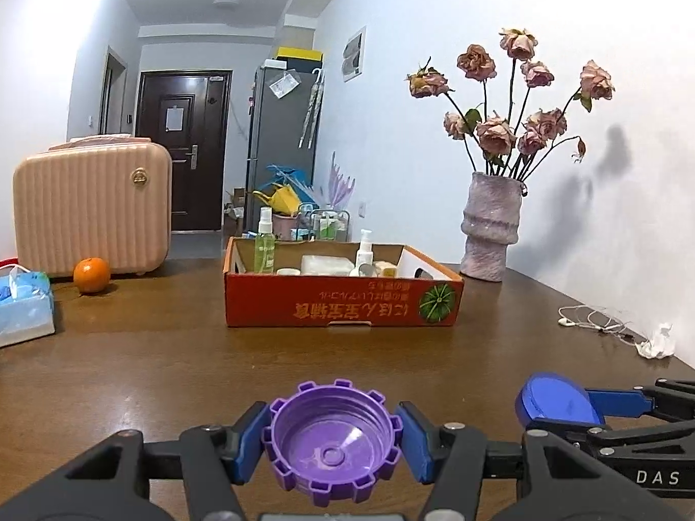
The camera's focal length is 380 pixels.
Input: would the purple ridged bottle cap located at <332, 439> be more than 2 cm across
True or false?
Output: True
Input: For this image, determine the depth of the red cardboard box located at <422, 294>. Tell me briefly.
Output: Depth: 50 cm.
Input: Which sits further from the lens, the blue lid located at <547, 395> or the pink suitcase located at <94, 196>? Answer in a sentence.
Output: I'd go with the pink suitcase.
